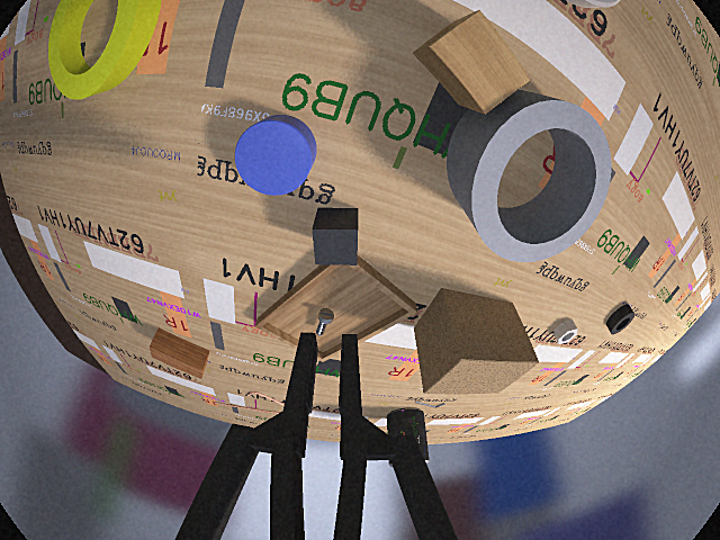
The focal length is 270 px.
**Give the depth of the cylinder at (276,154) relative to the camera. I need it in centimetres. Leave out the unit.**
13.7

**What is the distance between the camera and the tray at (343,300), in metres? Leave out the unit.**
0.245

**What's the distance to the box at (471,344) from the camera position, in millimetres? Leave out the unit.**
194

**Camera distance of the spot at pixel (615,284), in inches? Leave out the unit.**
9.5

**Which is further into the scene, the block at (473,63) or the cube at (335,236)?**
cube

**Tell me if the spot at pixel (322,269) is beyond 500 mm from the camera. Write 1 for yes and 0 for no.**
0

